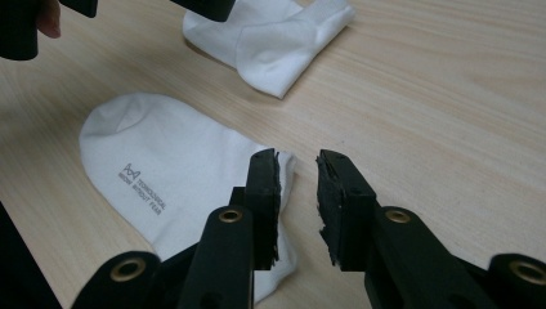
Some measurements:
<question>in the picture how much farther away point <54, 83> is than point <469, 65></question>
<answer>0.077 meters</answer>
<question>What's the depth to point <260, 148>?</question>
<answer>0.167 meters</answer>
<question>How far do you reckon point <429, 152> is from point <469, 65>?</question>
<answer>0.070 meters</answer>
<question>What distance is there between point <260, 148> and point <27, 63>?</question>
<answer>0.272 meters</answer>
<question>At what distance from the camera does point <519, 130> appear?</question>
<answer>0.146 meters</answer>
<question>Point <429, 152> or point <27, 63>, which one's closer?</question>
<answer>point <429, 152></answer>
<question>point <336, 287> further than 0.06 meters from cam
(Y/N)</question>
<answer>Y</answer>
